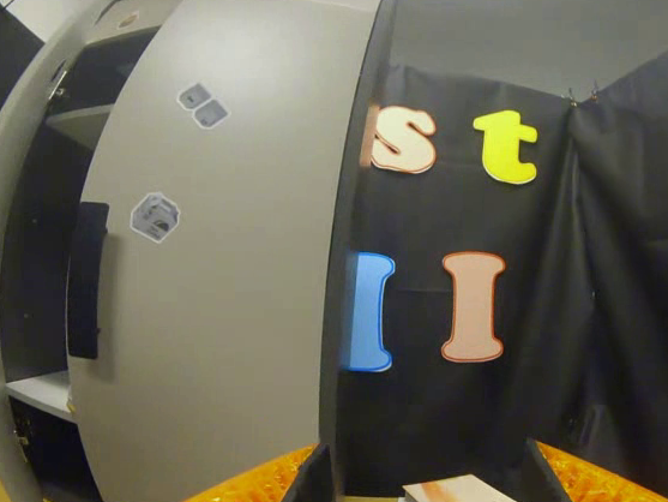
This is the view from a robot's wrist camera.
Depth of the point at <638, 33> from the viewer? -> around 73.0 cm
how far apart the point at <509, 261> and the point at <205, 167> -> around 83.4 cm
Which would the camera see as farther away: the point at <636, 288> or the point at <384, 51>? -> the point at <636, 288>
